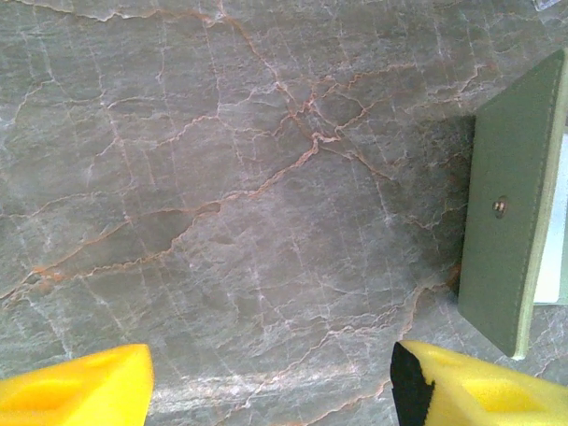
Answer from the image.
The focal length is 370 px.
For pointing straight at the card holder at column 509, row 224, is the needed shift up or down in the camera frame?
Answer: up
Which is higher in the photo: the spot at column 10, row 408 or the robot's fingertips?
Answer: the robot's fingertips
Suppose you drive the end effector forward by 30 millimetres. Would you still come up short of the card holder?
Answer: yes
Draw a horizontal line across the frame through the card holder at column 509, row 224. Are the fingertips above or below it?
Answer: below
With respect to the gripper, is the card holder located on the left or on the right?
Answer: right
